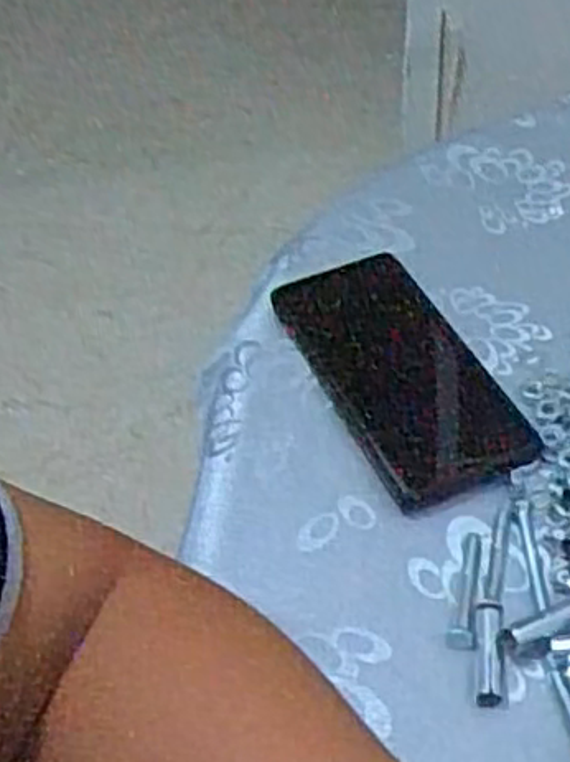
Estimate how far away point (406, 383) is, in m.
0.54
